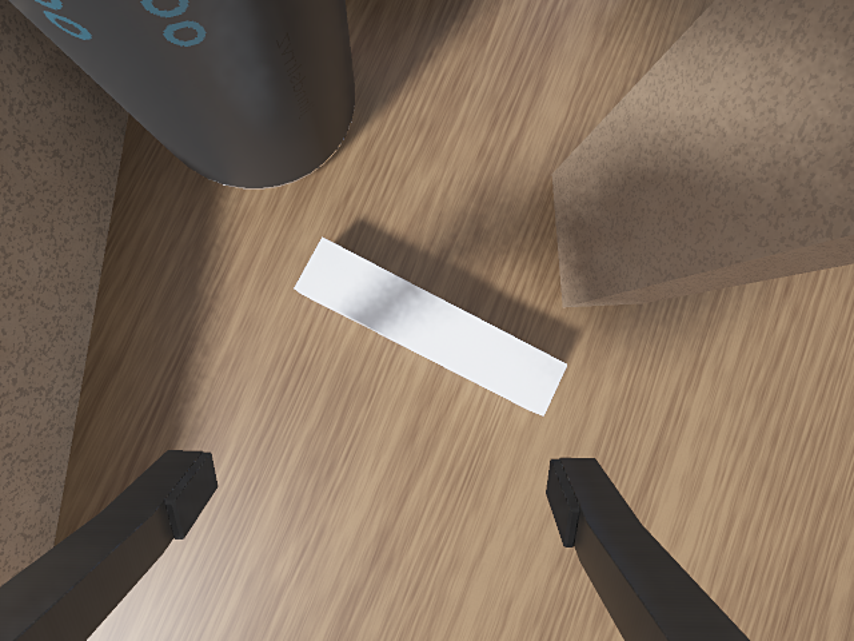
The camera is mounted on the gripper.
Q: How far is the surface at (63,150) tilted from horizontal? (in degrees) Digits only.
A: 90
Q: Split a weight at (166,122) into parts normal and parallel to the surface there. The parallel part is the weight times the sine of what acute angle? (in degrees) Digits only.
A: 90
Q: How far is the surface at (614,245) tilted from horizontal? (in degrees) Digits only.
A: 90
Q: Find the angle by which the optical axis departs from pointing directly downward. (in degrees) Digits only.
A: 7
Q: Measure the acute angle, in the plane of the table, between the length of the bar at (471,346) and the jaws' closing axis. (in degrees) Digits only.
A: 26
